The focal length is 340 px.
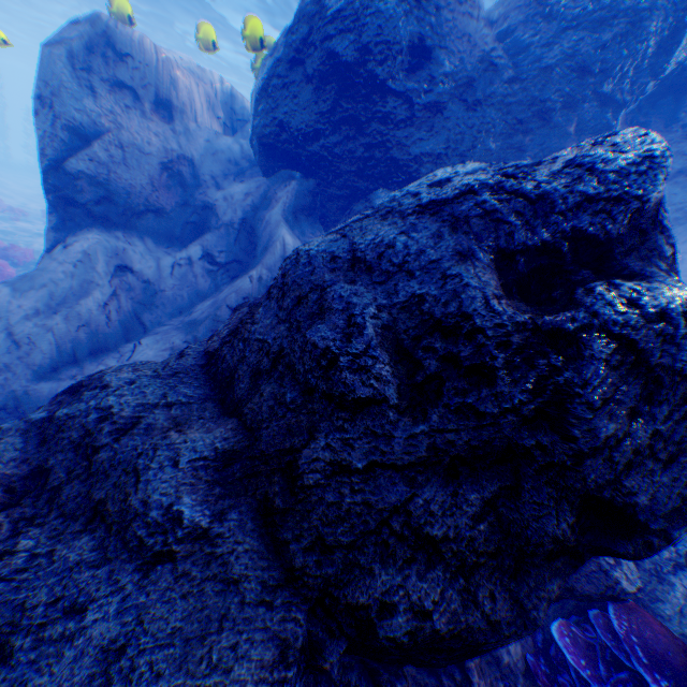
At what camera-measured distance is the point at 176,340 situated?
5895 mm

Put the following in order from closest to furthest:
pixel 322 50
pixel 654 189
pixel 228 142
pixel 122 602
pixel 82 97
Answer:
1. pixel 122 602
2. pixel 654 189
3. pixel 322 50
4. pixel 82 97
5. pixel 228 142

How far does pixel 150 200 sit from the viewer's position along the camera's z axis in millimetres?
7066

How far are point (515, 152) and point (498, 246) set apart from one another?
17.9ft

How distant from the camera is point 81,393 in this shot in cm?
265

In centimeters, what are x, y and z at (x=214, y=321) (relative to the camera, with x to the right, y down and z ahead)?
(-222, -38, 589)

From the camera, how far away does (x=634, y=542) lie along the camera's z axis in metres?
1.54

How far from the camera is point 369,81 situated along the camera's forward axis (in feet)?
17.6

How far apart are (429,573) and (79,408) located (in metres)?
2.40

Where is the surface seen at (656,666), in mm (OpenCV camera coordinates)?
(2030, 2093, 2229)

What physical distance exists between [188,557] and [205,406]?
90cm

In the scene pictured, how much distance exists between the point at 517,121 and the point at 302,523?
23.1ft

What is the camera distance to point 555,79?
557 cm

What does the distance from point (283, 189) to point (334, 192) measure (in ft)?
3.39

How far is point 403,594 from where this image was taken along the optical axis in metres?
1.50

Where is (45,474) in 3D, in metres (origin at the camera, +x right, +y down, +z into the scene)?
(-1.90, 0.84, 2.19)

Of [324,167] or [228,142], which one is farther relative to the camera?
[228,142]

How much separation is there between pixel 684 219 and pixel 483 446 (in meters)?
8.48

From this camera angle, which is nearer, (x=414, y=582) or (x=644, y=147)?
(x=414, y=582)

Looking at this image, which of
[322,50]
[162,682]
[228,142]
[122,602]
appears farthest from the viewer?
[228,142]

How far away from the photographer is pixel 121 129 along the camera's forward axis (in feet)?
21.5

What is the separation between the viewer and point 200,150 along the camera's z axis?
25.3 feet

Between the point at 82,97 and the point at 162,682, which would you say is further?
the point at 82,97
